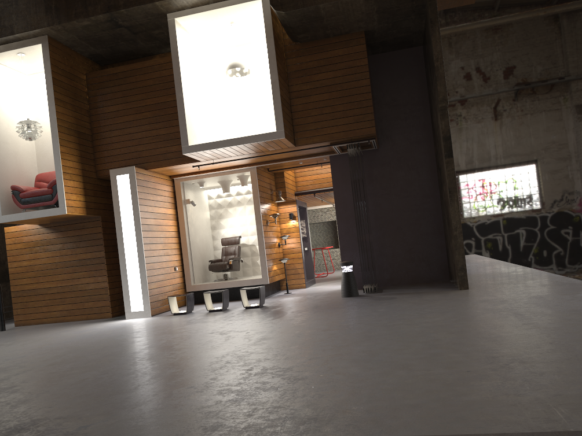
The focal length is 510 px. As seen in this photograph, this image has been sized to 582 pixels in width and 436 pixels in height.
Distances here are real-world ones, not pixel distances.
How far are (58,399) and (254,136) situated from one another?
616cm

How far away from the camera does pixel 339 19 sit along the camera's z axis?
9.45 m

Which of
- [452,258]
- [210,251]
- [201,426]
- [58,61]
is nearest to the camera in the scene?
[201,426]

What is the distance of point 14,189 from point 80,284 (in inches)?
94.0

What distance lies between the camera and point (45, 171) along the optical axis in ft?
37.7

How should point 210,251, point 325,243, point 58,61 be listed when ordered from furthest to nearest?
point 325,243 > point 210,251 > point 58,61

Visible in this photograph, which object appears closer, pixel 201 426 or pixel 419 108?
pixel 201 426

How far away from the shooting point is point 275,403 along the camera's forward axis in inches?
137

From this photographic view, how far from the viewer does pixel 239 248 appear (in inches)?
512

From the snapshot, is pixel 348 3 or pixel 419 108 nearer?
pixel 348 3

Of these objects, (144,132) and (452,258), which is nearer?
(452,258)

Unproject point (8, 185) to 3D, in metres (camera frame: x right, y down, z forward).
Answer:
(-5.81, -0.66, 10.63)

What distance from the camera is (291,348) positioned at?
5351 mm

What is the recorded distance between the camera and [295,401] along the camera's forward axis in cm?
347

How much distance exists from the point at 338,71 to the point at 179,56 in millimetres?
3056

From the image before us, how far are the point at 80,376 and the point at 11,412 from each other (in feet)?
3.69

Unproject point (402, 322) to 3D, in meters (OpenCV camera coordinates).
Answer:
(1.37, 1.28, 6.24)

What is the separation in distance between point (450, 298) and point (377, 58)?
232 inches

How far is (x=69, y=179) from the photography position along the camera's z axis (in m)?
10.3

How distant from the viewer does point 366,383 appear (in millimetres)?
3719

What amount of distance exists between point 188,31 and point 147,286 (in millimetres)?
5208

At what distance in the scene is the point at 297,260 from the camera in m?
13.2

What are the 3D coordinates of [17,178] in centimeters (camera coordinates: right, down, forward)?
(-578, -82, 1089)
